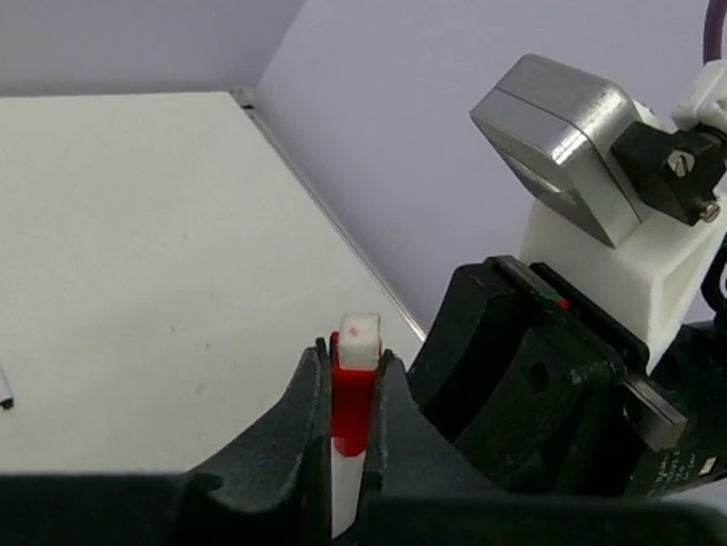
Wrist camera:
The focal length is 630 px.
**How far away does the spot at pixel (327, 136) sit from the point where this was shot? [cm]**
87.4 cm

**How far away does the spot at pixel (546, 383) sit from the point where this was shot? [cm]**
15.8 cm

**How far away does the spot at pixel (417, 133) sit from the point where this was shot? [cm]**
79.2 cm

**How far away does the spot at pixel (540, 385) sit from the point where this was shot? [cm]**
15.8 cm

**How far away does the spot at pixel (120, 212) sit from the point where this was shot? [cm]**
64.3 cm

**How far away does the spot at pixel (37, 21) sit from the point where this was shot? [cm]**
61.3 cm

